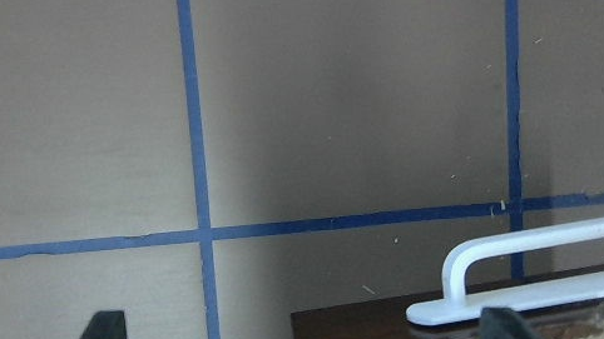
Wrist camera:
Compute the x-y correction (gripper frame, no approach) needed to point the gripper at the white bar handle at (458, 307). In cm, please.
Right: 8.3 centimeters, down: 5.3 centimeters
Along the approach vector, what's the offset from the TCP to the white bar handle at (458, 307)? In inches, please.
About 4.8 inches
